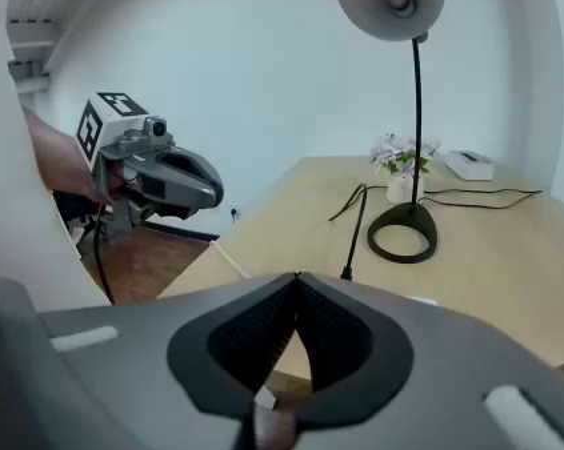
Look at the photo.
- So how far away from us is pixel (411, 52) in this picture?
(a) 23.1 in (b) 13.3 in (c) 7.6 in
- a
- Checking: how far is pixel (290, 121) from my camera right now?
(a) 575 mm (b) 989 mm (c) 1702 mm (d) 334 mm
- b
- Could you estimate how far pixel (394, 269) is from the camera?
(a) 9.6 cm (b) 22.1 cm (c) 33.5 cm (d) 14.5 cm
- c
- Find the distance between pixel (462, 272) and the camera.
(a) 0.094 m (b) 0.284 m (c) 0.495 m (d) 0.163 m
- b
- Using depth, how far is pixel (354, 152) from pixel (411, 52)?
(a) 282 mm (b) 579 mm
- b
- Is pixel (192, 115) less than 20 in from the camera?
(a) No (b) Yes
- a
